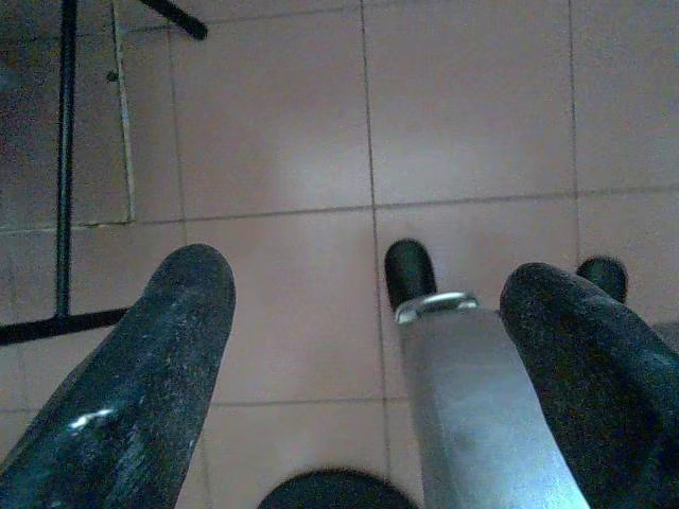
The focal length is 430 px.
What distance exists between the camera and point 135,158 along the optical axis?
657 mm

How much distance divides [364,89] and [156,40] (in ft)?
1.043

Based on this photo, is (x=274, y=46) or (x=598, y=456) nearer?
(x=598, y=456)

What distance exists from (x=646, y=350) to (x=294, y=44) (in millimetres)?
660

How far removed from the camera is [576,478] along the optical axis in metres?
0.074

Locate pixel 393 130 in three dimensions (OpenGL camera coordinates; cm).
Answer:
(7.3, 18.1, -63.2)

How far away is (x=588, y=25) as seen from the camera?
1.995ft

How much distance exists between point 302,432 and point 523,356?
653 millimetres

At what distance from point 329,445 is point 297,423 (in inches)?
2.46

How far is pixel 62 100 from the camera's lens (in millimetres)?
478

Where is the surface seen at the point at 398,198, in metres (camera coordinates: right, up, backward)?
(0.081, 0.082, -0.639)

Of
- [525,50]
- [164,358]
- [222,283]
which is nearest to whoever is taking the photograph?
[164,358]

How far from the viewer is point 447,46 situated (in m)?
0.618

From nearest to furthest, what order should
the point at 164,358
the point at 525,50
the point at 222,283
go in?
the point at 164,358 → the point at 222,283 → the point at 525,50

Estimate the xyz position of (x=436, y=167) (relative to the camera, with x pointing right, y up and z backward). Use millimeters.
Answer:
(136, 128, -632)

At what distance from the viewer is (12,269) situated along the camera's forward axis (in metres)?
0.675

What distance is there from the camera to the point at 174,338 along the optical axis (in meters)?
0.068

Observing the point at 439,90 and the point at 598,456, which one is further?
the point at 439,90

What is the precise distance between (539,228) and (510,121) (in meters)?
0.162

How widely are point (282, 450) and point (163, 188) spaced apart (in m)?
0.454

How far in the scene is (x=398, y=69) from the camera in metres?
0.624

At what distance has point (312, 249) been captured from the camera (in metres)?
0.655

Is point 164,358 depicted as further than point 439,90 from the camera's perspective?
No
